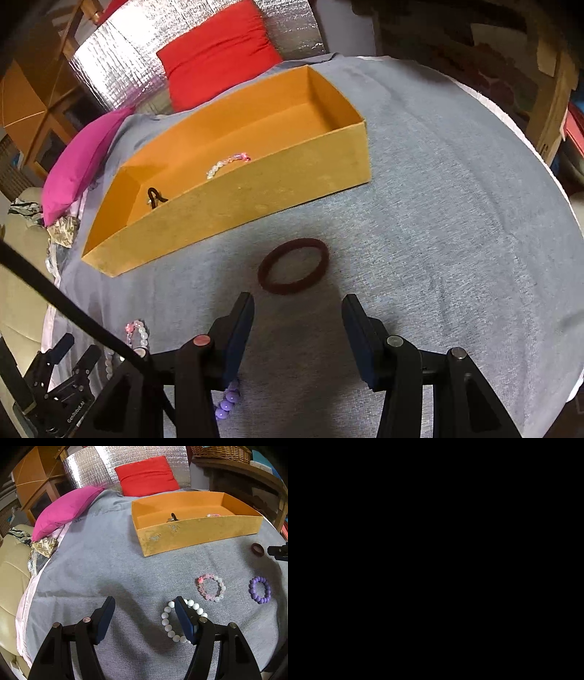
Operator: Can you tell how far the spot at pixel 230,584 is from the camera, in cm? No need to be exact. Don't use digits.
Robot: fourteen centimetres
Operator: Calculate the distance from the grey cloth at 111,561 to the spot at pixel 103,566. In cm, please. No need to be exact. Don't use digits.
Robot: two centimetres
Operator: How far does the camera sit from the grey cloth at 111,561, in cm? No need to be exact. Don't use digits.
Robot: twenty-four centimetres
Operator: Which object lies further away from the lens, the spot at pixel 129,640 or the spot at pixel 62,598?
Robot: the spot at pixel 62,598
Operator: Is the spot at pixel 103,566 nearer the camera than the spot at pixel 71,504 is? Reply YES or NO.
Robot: YES
